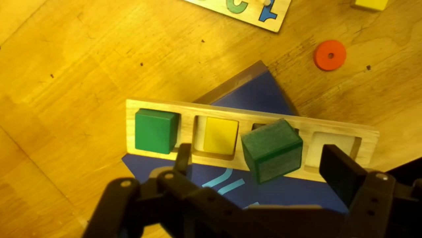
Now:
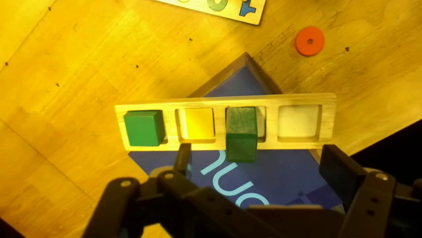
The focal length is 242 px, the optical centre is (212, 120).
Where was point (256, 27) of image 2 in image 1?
[275, 35]
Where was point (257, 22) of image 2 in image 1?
[276, 30]
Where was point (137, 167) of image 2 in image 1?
[129, 173]
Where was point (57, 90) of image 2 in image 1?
[50, 81]
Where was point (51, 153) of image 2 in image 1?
[35, 150]
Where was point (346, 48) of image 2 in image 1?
[368, 66]
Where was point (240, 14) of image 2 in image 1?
[260, 19]
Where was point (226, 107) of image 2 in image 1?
moved
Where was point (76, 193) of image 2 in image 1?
[57, 197]
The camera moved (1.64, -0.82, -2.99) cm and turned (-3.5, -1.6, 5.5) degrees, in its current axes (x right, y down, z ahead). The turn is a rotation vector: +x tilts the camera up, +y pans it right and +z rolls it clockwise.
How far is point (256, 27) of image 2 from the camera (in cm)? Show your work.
Match in image 1: (275, 35)
Lens distortion: small
Without the rotation = (275, 35) rotated by (3.5, 1.6, -5.5) degrees = (274, 11)
Shift in x = 274 - 256 = 18 px
Pixels from centre = 274 - 212 = 62 px
Depth = (focal length * move right - pixels from centre * move ahead) / shift = (242 * 1.64 - 62 * (-2.99)) / 18 = (396.88 - (-185.38)) / 18 = 582.26 / 18 = 32.3 cm
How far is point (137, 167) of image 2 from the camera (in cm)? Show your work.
Match in image 1: (129, 173)
Lens distortion: small
Without the rotation = (129, 173) rotated by (3.5, 1.6, -5.5) degrees = (142, 165)
Shift in x = 142 - 137 = 5 px, too small to triangulate
Depth by eye ~ 43.9 cm
